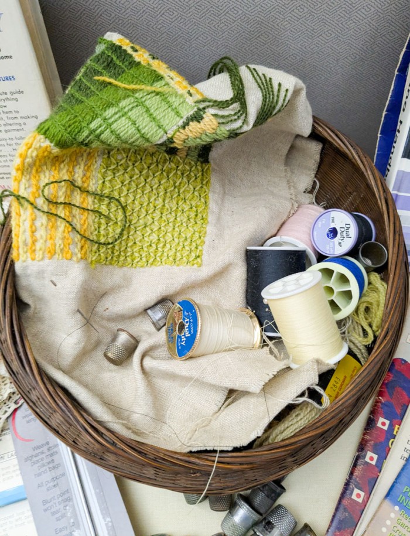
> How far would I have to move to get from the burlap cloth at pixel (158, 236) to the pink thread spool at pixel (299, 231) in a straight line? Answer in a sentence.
My estimate is 0.091 m.
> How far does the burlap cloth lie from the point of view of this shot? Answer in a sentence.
It's about 0.383 m away.
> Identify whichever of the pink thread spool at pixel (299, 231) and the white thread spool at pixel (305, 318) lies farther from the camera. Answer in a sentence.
It would be the pink thread spool.
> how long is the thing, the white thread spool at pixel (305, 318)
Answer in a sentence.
I'd guess 0.052 m.
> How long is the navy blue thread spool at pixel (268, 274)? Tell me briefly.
close to 0.053 m
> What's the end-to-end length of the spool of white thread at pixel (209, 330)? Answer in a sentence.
That's around 0.054 m.
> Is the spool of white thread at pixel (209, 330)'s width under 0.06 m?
yep
